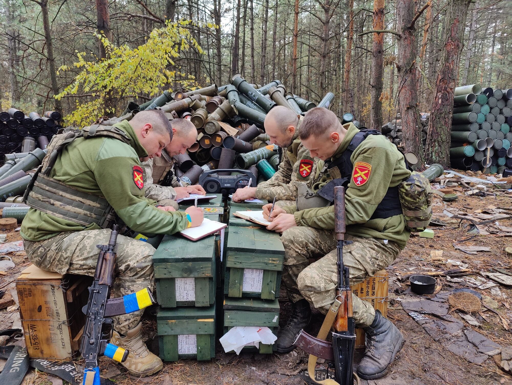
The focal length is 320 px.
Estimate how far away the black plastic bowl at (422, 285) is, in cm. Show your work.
Endpoints: (410, 282), (436, 282)
Actual span ≈ 28.4 cm
Span in the image = 436 − 410 = 26 px
Depth = focal length × actual span ÷ span in the image = 320 × 28.4 ÷ 26 = 349.5 cm
